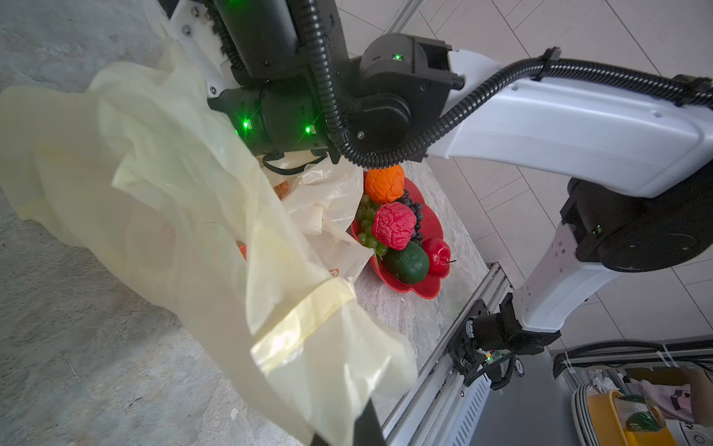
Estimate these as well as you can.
> Does the red round fruit at pixel [437, 255] or the pink wrinkly fruit at pixel [394, 225] sit farther from the camera?
Farther: the red round fruit
> the camera and the green oval fruit at pixel [407, 262] more than 51 cm apart? True or false?
False.
> Which one's nearer, pixel [638, 411] or the bumpy orange fruit at pixel [385, 184]?
Looks like the bumpy orange fruit at pixel [385, 184].
> Of pixel [630, 15] and pixel [608, 306], which sits deeper in the scene?
Pixel [608, 306], it's more distant.
> which one closer to camera, pixel [274, 34] or pixel [563, 45]?
Pixel [274, 34] is nearer.
> Give the depth of pixel [568, 101] relative to the camera.
Roughly 16.5 cm.
